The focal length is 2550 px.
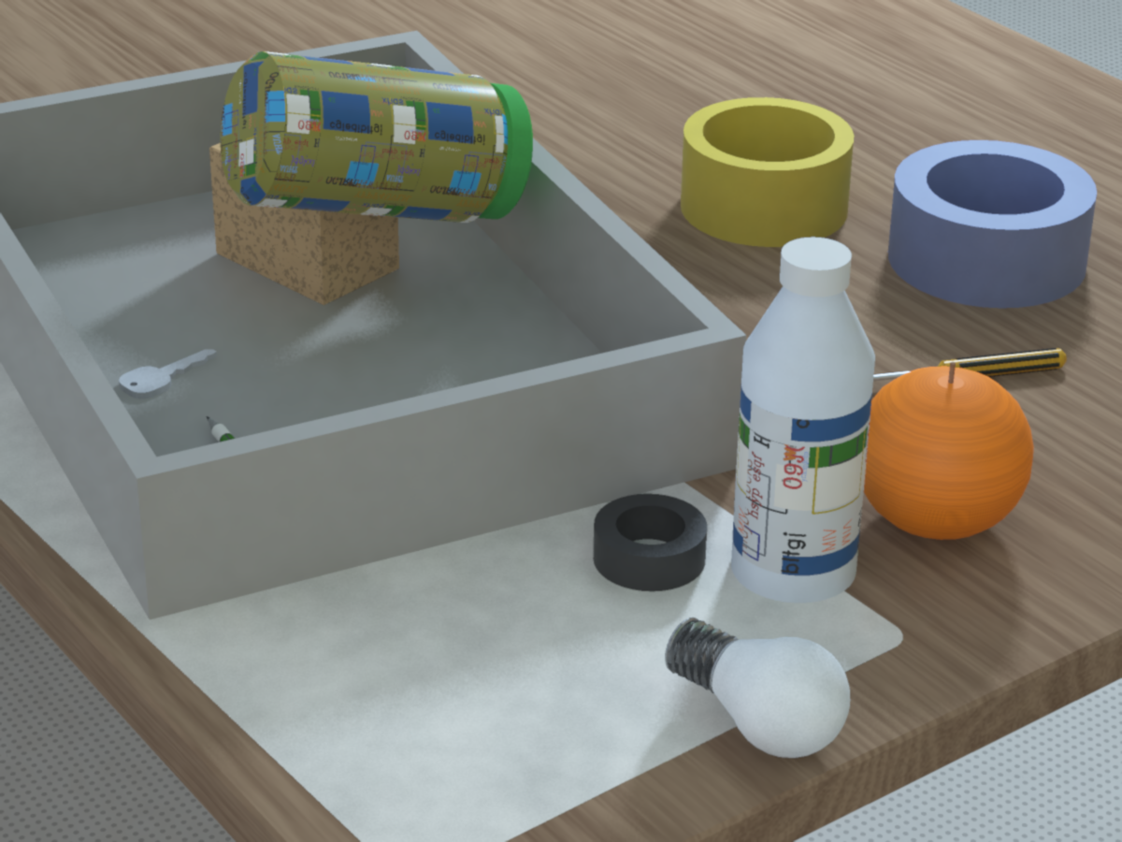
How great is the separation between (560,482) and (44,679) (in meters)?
1.18

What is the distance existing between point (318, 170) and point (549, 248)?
0.15 metres

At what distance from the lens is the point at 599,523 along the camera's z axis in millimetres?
1174

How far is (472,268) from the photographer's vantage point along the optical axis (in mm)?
1415

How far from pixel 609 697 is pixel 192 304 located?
0.40m

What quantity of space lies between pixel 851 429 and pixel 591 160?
470 mm

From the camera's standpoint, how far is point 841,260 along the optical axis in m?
1.09

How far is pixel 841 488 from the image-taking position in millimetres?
1128

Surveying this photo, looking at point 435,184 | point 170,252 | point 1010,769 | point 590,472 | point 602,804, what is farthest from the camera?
point 1010,769

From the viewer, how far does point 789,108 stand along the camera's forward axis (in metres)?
1.50

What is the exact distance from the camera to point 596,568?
117.5 cm

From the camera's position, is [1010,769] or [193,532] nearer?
[193,532]

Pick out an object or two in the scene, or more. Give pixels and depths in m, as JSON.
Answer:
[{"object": "key", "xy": [161, 377], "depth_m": 1.304}, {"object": "screwdriver", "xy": [1002, 363], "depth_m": 1.323}]

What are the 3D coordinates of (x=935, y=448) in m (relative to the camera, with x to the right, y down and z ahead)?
(0.169, 0.012, 1.153)

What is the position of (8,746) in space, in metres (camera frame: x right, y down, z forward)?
(-0.473, 0.279, 2.189)

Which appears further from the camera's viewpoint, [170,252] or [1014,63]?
[1014,63]

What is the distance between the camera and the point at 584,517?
121.2 centimetres

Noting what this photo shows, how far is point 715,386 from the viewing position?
1.22 m
